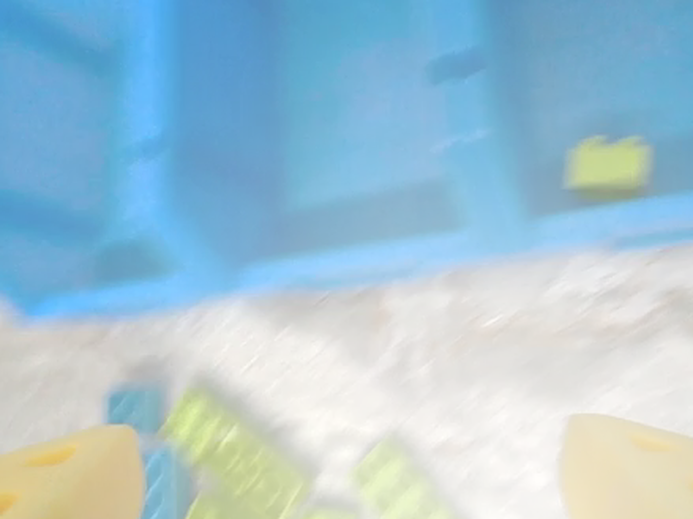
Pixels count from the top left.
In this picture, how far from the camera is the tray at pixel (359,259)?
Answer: 30.3 cm.
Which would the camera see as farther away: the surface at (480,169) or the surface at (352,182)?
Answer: The surface at (352,182).
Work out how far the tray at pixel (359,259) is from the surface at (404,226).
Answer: 5.9 cm.
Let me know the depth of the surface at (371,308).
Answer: 35.7 cm.
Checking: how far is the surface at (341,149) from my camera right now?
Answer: 37.6 cm.
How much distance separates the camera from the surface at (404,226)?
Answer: 35.2 cm.
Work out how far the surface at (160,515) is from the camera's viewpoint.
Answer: 36.6 cm.
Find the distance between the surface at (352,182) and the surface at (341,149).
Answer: 2.3 cm.
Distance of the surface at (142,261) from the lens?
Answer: 42.8 cm.
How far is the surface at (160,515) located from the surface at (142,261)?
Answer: 16.3 cm.
